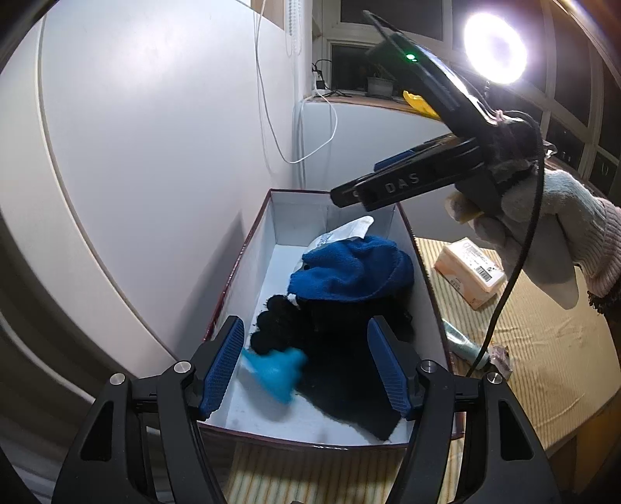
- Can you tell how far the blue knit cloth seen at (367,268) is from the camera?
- 0.241 m.
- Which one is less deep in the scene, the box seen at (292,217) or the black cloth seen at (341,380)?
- The black cloth.
